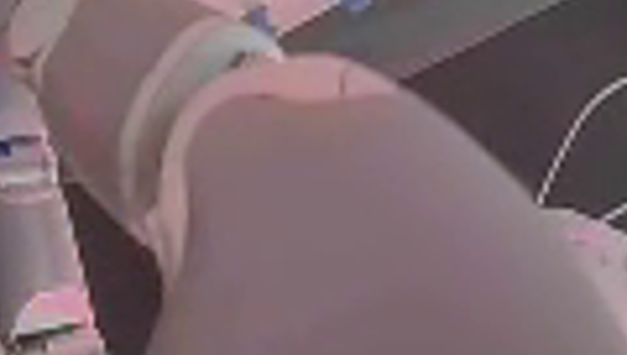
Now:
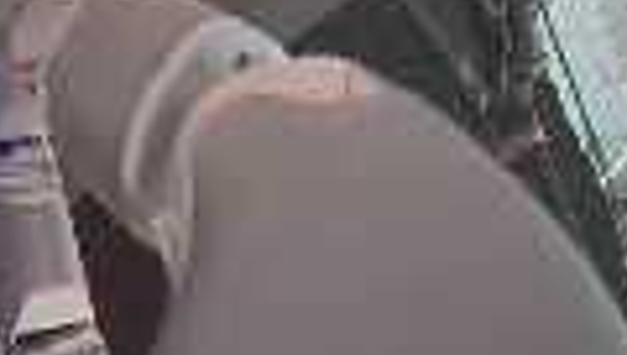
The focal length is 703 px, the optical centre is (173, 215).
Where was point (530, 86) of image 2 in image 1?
out of view
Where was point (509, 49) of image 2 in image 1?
out of view
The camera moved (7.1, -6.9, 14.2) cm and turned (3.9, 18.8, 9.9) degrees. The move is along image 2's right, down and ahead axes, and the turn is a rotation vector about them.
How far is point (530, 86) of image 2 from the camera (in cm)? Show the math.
In image 1: out of view, so can't triangulate
Depth by eye ≈ 64.4 cm
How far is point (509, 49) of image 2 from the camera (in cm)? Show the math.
In image 1: out of view, so can't triangulate
Depth by eye ≈ 63.9 cm
